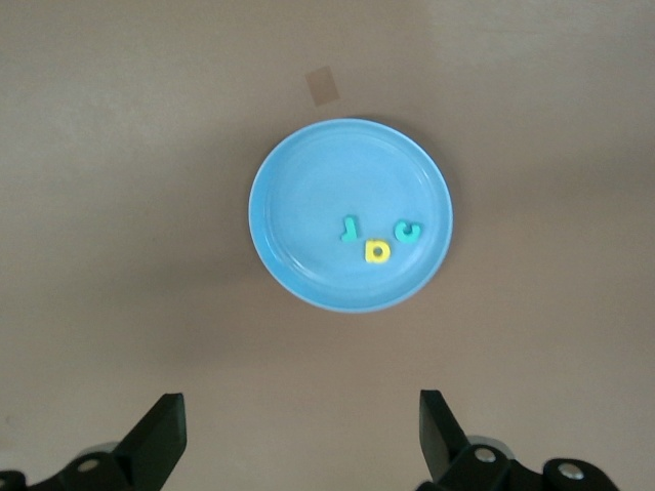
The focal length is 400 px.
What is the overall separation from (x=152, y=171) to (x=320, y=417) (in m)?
0.365

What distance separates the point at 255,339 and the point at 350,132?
0.271m

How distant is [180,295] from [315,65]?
11.75 inches

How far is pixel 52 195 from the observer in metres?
0.442

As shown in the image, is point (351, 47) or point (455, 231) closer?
point (351, 47)

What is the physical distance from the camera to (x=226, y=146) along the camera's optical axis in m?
0.396

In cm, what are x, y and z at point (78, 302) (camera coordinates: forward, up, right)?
(49.6, -7.2, -31.2)

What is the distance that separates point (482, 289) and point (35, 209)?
507 millimetres

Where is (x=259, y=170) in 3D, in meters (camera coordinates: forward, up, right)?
(0.377, 0.071, -0.064)

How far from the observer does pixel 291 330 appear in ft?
1.547

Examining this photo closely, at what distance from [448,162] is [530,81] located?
94 mm

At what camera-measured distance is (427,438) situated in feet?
0.447

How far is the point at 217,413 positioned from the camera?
1.767 ft

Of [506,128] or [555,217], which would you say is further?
[555,217]

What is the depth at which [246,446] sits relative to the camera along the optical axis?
0.557 metres

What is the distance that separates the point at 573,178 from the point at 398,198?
0.533 feet

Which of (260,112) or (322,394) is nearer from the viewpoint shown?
(260,112)

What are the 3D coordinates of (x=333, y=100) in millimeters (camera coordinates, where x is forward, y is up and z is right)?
(367, 133, 6)

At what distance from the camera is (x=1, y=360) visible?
55.0 centimetres

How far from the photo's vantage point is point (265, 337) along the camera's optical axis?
480mm

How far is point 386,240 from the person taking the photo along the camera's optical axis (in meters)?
0.408

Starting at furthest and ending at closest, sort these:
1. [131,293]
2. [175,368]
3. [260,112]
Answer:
[175,368]
[131,293]
[260,112]

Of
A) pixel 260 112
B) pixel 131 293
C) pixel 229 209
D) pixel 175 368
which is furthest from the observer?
pixel 175 368
